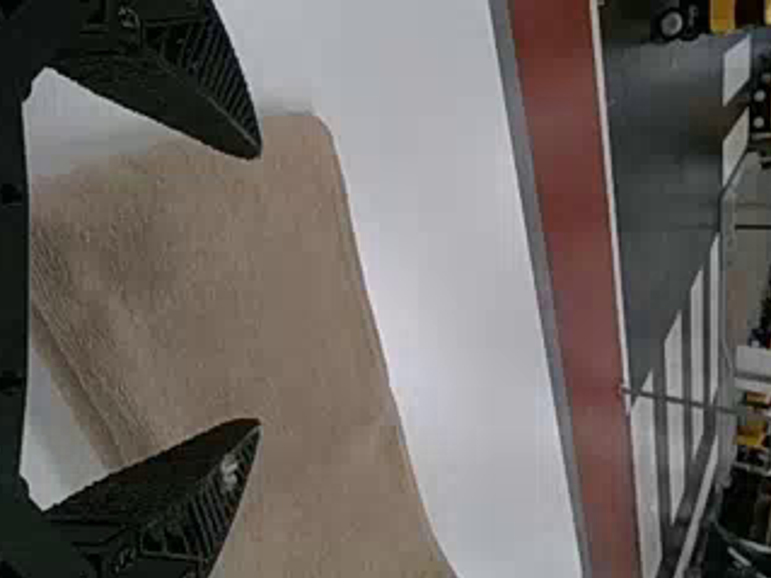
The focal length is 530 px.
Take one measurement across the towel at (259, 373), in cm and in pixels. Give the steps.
True size ≈ 18.0 cm
Edge pixels: (81, 423), (377, 341)
Size in pixels = sqrt((377 - 81)^2 + (423 - 341)^2) = 307 px
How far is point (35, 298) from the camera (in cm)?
21.5
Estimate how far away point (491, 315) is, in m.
0.514
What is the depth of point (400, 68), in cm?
38.0
